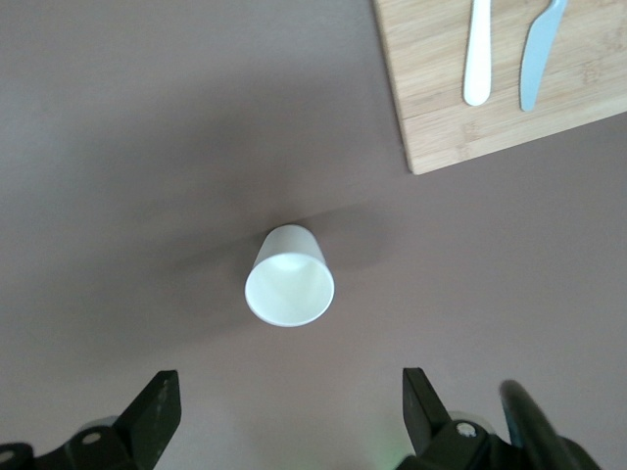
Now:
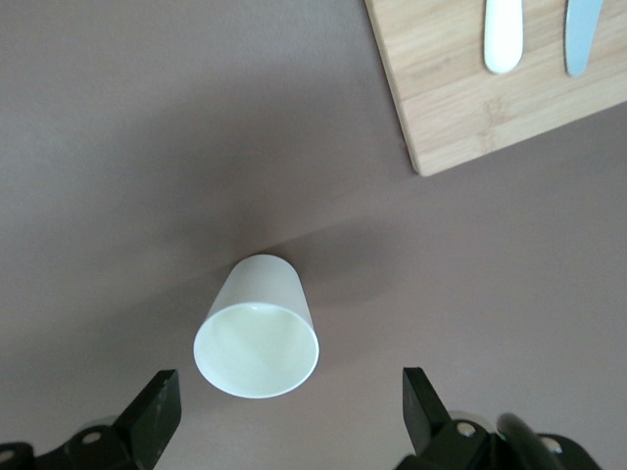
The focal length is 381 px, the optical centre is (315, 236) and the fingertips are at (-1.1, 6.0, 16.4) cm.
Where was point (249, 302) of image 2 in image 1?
[290, 252]
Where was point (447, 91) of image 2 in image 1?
[436, 115]
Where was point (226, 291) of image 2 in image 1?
[269, 247]
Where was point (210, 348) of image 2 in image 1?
[254, 287]
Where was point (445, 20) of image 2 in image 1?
[438, 66]
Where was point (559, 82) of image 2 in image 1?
[516, 115]
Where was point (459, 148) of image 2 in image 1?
[443, 156]
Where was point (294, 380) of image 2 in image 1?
[312, 314]
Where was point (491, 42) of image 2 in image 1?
[468, 82]
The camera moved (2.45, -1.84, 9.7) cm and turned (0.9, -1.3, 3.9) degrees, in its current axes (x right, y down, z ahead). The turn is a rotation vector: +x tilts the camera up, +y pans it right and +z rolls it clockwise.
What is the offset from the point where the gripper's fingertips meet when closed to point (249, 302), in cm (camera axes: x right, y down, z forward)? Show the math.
Same point in image 1: (290, 252)
Lens distortion: small
With the camera's turn undone = (290, 252) rotated by (-0.9, 1.3, -3.9) degrees = (300, 259)
Parallax in x = 300 − 249 = 51 px
Pixels from centre = 300 − 315 = -15 px
Depth = (focal length × move right − pixels from centre × move ahead) / parallax = (381 × 2.45 − (-15) × 9.7) / 51 = (933.45 − (-145.5)) / 51 = 1078.95 / 51 = 21.2 cm
Right of the camera = (x − centre x) × depth / focal length = (249 − 315) × 21.2 / 381 = -3.7 cm
Down from the camera = (y − centre y) × depth / focal length = (302 − 236) × 21.2 / 381 = 3.7 cm
From the fingertips = (right, down, depth) − fingertips = (-3.7, 3.7, 21.2) − (-1.1, 6.0, 16.4) = (-2.6, -2.3, 4.8) cm
Would closing now pinch that exact spot? no
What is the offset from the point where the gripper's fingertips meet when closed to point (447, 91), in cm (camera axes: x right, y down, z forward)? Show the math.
Same point in image 1: (436, 115)
Lens distortion: small
With the camera's turn undone = (436, 115) rotated by (-0.9, 1.3, -3.9) degrees = (437, 112)
Parallax in y = 112 − 91 = 21 px
Pixels from centre = 112 − 236 = -124 px
Depth = (focal length × move down − pixels from centre × move ahead) / parallax = (381 × (-1.84) − (-124) × 9.7) / 21 = (-701.04 − (-1202.8)) / 21 = 501.76 / 21 = 23.9 cm
Right of the camera ≈ 8.3 cm
Down from the camera ≈ -9.2 cm
From the fingertips = (right, down, depth) − fingertips = (8.3, -9.2, 23.9) − (-1.1, 6.0, 16.4) = (9.4, -15.2, 7.5) cm
Would closing now pinch that exact spot? no
